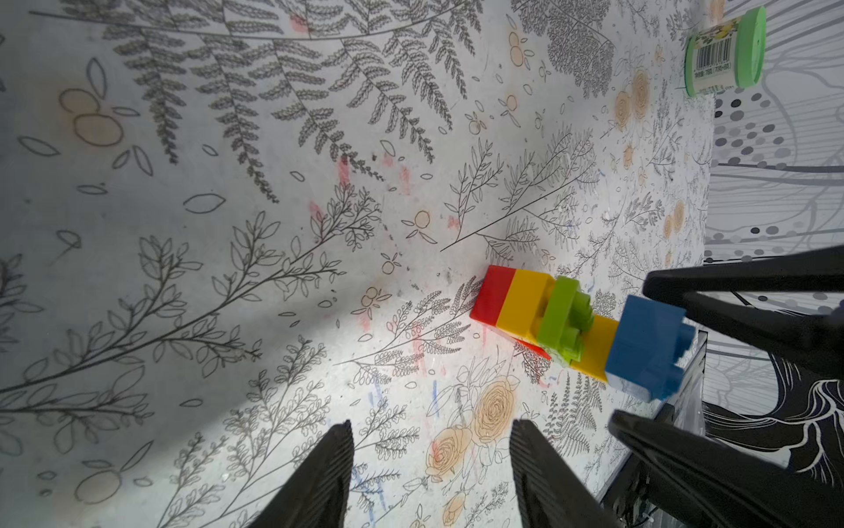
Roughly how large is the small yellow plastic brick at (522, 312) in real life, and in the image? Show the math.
Real size: about 3.2 cm
Edges: (515, 337), (534, 271)
Apparent size = sqrt((534 - 515)^2 + (337 - 271)^2) = 69 px
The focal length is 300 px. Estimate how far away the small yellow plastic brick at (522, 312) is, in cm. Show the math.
Distance from the camera = focal length * real size / apparent size = 300 * 3.2 / 69 = 13.9 cm
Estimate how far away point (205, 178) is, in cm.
9.2
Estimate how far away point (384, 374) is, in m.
0.139
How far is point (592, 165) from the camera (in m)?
0.233
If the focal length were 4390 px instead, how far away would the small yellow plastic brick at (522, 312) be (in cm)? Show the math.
Distance from the camera = focal length * real size / apparent size = 4390 * 3.2 / 69 = 203.6 cm
